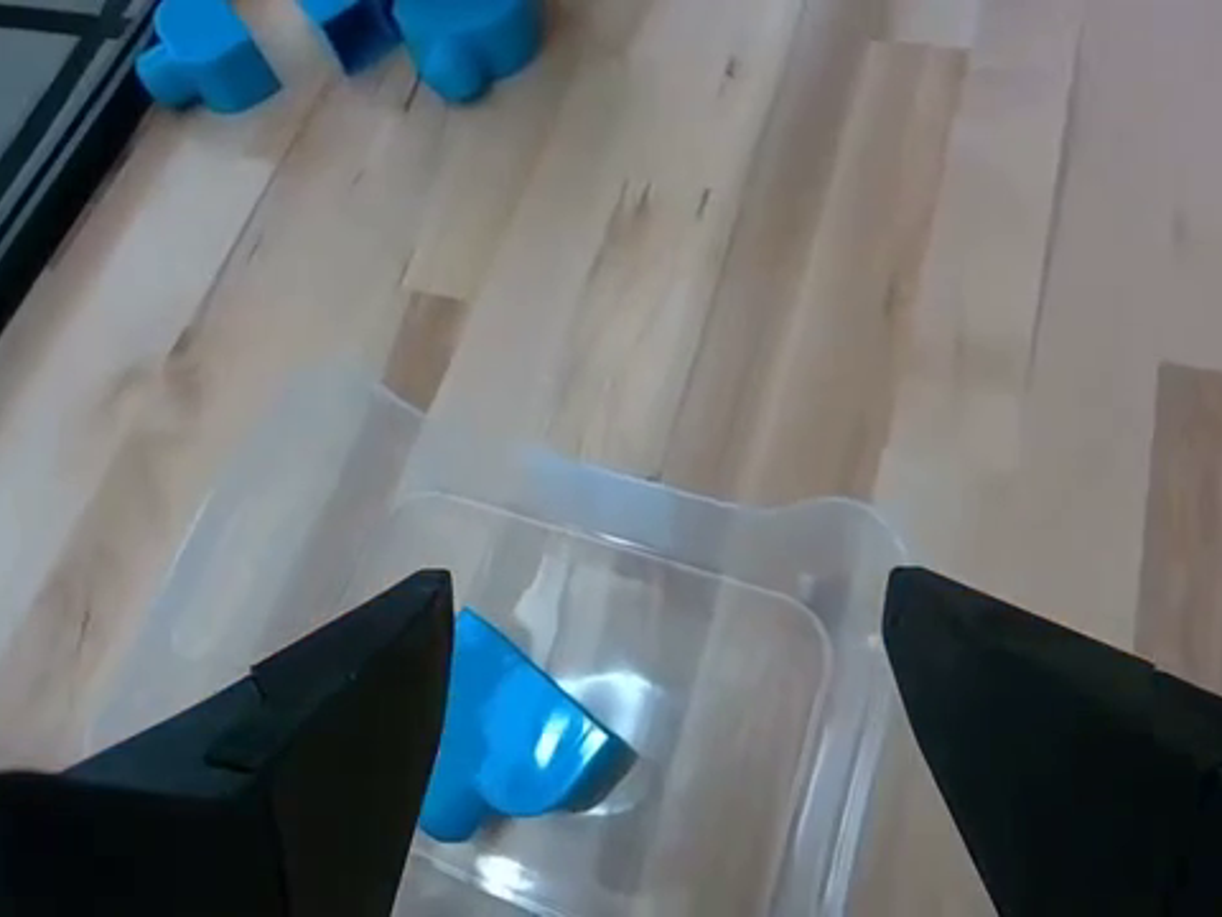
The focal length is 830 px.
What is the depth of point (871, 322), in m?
0.320
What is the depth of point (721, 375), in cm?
32.1
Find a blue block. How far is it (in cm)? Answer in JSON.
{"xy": [207, 64], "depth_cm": 40.1}
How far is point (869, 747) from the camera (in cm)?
26.1
